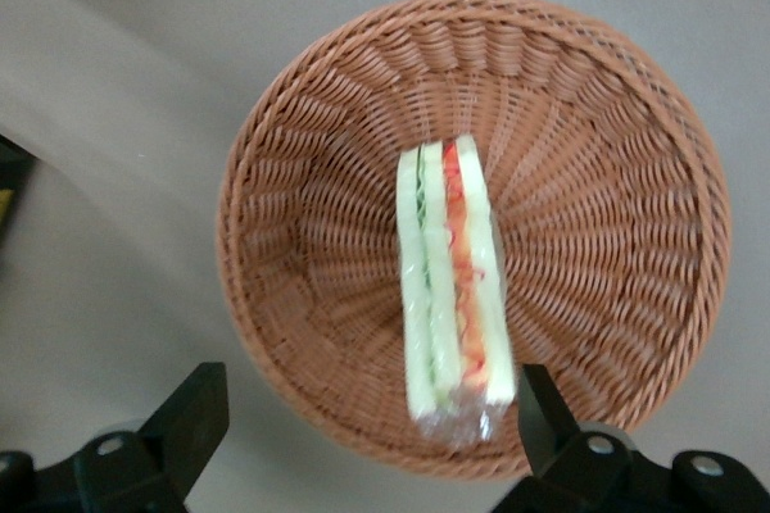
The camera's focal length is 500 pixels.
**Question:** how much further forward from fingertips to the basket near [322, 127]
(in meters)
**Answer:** The basket near [322, 127] is 0.162 meters ahead.

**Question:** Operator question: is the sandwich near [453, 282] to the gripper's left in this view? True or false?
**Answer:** false

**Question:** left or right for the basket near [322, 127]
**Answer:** From what I can see, left.

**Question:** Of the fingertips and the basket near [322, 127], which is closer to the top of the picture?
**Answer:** The basket near [322, 127] is nearer the top of the picture than the fingertips.

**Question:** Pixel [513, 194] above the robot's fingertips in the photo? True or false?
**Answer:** True.

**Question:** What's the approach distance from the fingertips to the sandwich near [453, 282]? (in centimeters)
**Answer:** 8.3 centimeters in the pointing direction.

